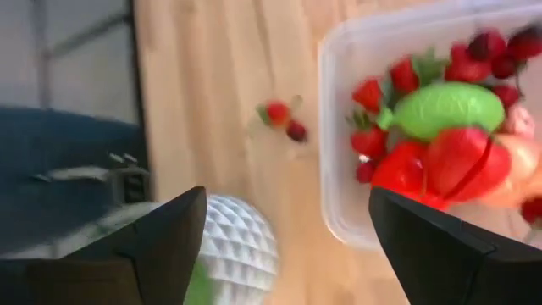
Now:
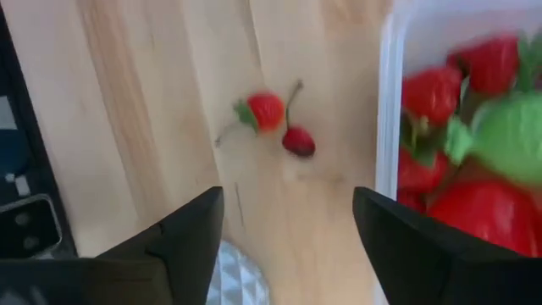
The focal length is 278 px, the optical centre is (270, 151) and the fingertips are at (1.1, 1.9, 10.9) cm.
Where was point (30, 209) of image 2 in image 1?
[138, 177]
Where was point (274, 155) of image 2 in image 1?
[282, 143]
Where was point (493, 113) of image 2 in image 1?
[405, 101]
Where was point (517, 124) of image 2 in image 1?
[416, 104]
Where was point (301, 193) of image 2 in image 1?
[298, 168]
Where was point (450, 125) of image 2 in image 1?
[381, 110]
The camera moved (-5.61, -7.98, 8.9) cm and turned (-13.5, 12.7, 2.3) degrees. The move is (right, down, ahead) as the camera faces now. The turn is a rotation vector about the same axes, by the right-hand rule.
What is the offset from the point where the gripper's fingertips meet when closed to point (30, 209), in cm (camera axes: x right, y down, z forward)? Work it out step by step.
Same point in image 1: (138, 177)
Lens distortion: small
Corrected for the turn = (138, 177) rotated by (13.5, -12.7, -2.3) degrees = (51, 117)
Shift in y = 117 - 209 = -92 px
Pixels from centre = 117 - 151 = -34 px
Depth = (focal length · move down - pixels from centre · move ahead) / shift = (278 · (-7.98) - (-34) · 8.9) / (-92) = (-2218.44 - (-302.6)) / (-92) = -1915.84 / (-92) = 20.8 cm
Right of the camera ≈ -18.2 cm
Down from the camera ≈ 4.4 cm
Offset = (right, down, depth) - fingertips = (-18.2, 4.4, 20.8) - (1.1, 1.9, 10.9) = (-19.3, 2.5, 9.9) cm
Is that point where the fingertips would close? no
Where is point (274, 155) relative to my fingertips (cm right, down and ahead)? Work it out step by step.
Same point in image 1: (282, 143)
Lens distortion: small
Corrected for the turn = (282, 143) rotated by (13.5, -12.7, -2.3) degrees = (217, 76)
Shift in y = 76 - 155 = -79 px
Pixels from centre = 76 - 151 = -75 px
Depth = (focal length · move down - pixels from centre · move ahead) / shift = (278 · (-7.98) - (-75) · 8.9) / (-79) = (-2218.44 - (-667.5)) / (-79) = -1550.94 / (-79) = 19.6 cm
Right of the camera = (x - centre x) · depth / focal length = (274 - 270) · 19.6 / 278 = 0.3 cm
Down from the camera = (y - centre y) · depth / focal length = (155 - 151) · 19.6 / 278 = 0.3 cm
Offset = (right, down, depth) - fingertips = (0.3, 0.3, 19.6) - (1.1, 1.9, 10.9) = (-0.8, -1.6, 8.7) cm
Is that point where the fingertips would close? no
